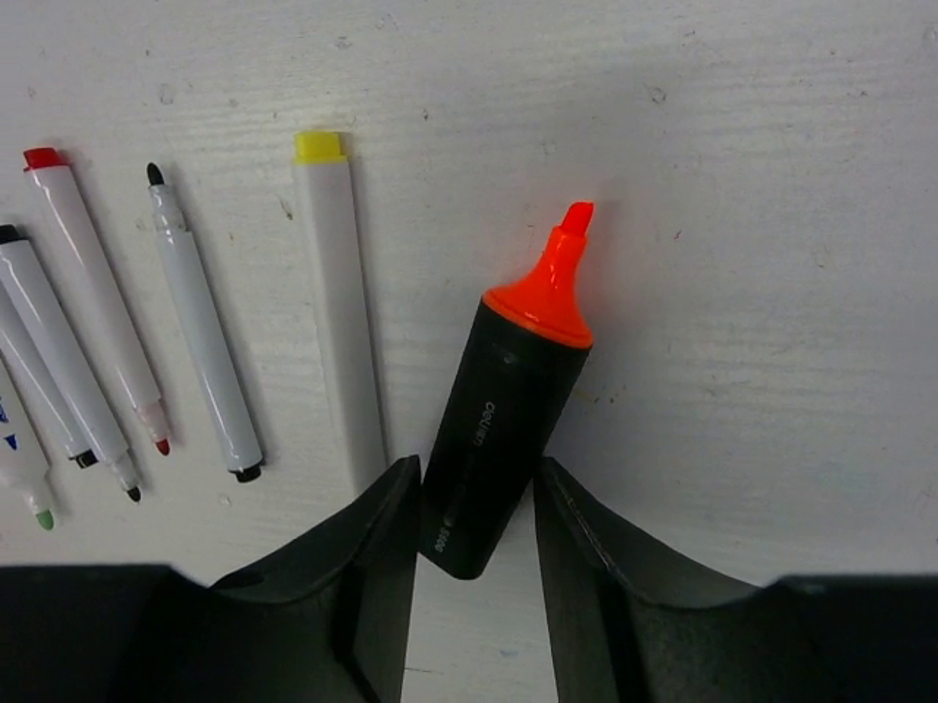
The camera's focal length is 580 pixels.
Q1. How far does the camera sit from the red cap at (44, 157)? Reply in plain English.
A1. I'd say 6 in.

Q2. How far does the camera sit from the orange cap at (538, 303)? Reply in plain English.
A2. I'd say 5 in.

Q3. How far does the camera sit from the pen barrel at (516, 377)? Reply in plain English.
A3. I'd say 5 in.

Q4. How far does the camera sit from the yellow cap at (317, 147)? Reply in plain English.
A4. I'd say 5 in.

